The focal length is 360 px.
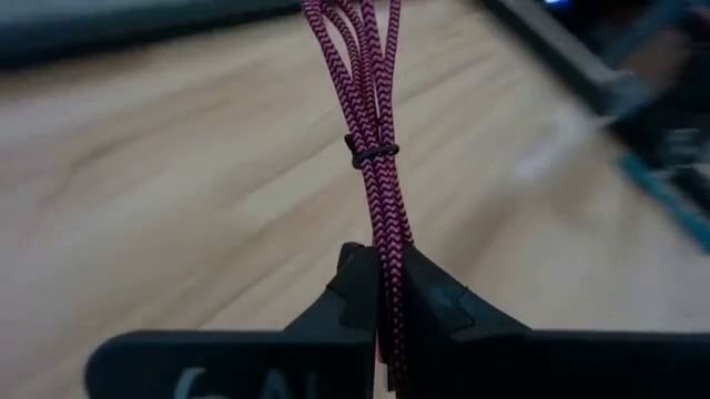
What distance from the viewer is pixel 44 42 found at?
216 millimetres

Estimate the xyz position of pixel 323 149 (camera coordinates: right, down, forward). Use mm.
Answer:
(-26, -41, 274)

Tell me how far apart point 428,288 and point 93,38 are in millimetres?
277

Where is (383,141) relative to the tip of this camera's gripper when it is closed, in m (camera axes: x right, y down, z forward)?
(-0.002, -0.038, 0.002)

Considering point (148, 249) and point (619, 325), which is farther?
point (619, 325)

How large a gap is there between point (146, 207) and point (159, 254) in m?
0.029

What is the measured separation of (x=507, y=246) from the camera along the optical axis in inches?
11.94

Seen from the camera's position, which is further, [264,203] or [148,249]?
[264,203]

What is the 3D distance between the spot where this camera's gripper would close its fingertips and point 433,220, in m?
0.180

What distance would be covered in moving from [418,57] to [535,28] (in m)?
0.282

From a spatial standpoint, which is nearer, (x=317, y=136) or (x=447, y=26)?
(x=317, y=136)

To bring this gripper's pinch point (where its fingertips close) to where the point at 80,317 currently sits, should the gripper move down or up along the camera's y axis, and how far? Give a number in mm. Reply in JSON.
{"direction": "down", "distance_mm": 32}

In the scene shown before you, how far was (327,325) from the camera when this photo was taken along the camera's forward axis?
0.061m

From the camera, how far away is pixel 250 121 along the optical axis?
25.8 cm

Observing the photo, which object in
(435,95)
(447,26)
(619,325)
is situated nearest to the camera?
(619,325)

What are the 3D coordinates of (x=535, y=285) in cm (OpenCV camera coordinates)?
(14.5, 6.7, 29.2)

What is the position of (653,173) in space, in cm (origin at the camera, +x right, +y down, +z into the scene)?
(42.0, -4.2, 50.3)

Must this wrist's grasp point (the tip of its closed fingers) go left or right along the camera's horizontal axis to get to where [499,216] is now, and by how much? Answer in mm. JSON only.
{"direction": "right", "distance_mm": 116}

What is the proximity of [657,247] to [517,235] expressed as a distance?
8.77 inches

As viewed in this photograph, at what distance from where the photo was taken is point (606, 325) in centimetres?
30.3

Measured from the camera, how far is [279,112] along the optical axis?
274 millimetres

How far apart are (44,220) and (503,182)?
344 millimetres

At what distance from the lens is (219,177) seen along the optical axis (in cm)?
22.4

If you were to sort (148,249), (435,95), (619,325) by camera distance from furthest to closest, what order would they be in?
(435,95) → (619,325) → (148,249)

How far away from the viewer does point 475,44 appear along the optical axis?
1.596ft

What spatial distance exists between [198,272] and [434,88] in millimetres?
304

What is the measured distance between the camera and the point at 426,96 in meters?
0.371
